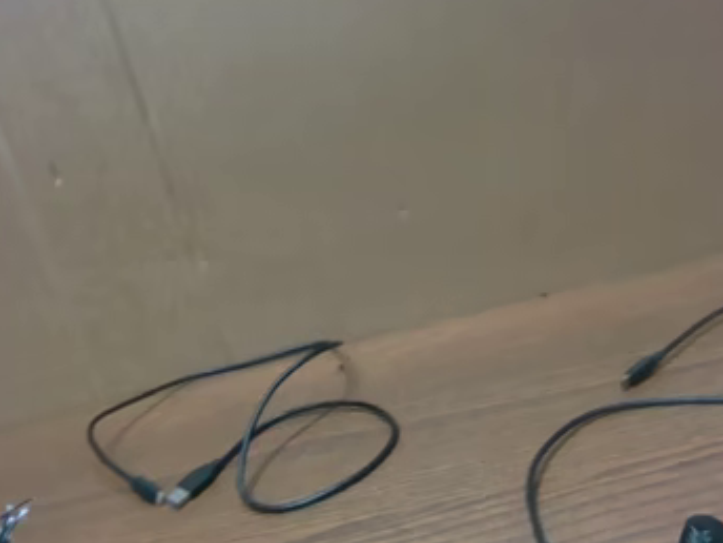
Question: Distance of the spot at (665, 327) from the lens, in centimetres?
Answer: 51.9 centimetres

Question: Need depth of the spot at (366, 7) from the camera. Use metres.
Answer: 0.556 metres

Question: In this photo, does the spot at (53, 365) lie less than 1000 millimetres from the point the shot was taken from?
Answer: Yes

